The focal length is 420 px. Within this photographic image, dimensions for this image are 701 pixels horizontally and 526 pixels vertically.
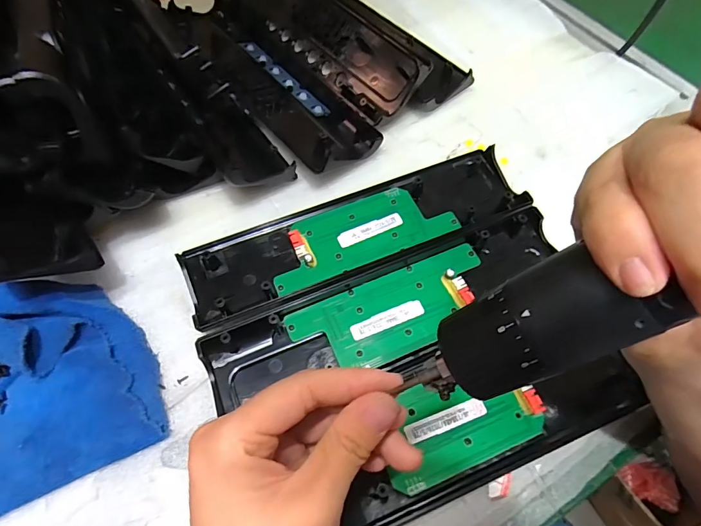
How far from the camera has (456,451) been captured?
0.759 ft

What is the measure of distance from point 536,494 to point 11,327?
1.040 ft

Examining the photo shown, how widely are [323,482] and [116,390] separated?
0.158 meters

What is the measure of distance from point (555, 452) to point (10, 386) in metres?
0.328

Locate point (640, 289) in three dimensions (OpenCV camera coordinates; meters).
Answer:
(0.074, 0.007, 0.106)

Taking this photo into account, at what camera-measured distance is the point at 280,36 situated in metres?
0.413

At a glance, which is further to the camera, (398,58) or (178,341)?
(398,58)

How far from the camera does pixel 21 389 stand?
0.252 metres

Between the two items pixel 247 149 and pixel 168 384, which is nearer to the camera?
pixel 168 384

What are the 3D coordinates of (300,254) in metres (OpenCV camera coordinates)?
(-0.035, -0.006, 0.285)

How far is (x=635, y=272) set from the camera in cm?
10.6

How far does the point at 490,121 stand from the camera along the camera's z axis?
0.360m

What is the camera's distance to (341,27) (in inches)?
14.70

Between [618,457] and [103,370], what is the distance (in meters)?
0.314

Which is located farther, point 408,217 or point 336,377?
point 408,217

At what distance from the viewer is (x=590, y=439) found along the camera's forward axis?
248mm

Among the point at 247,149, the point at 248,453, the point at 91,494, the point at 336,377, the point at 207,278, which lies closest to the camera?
the point at 248,453

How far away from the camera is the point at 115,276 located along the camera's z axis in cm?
29.4

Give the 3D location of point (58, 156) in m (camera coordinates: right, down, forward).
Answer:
(-0.174, -0.064, 0.248)

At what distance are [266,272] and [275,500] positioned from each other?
0.538 ft

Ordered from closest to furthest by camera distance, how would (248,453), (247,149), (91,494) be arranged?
(248,453)
(91,494)
(247,149)

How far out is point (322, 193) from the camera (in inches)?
13.03
